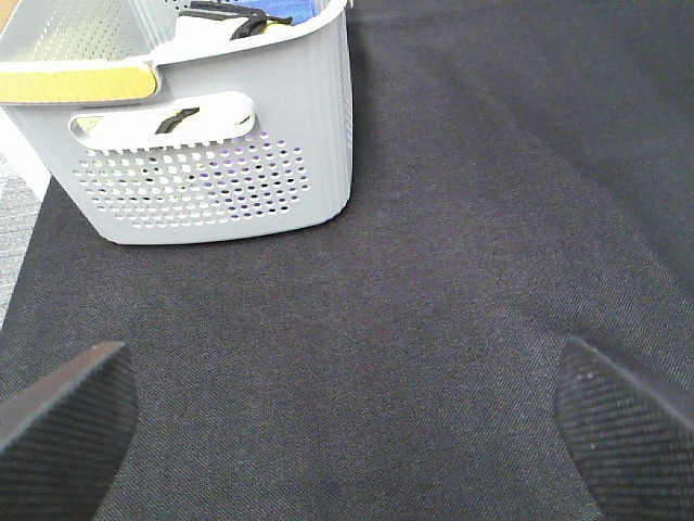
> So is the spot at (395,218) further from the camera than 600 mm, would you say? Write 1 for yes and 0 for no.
0
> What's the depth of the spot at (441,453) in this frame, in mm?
343 mm.
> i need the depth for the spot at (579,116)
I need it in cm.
52.6 cm.
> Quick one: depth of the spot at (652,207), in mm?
449 mm.
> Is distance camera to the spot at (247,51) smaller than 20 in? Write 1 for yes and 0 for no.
1
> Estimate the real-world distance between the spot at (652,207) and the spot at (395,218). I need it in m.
0.213 m.
